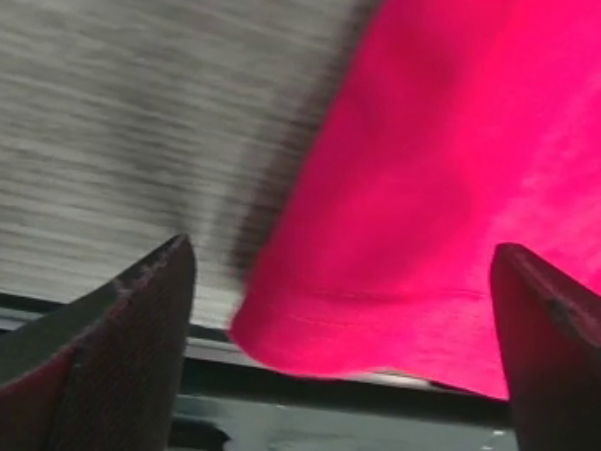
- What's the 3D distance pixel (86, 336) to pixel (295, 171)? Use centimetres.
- 6.9 centimeters
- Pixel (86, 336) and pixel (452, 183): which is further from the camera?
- Pixel (452, 183)
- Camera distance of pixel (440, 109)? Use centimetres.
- 14.5 centimeters
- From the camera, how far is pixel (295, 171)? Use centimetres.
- 15.4 centimeters
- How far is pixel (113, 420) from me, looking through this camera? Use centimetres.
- 10.2 centimeters
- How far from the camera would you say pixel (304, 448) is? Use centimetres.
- 20.4 centimeters
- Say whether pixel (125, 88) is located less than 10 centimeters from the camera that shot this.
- No
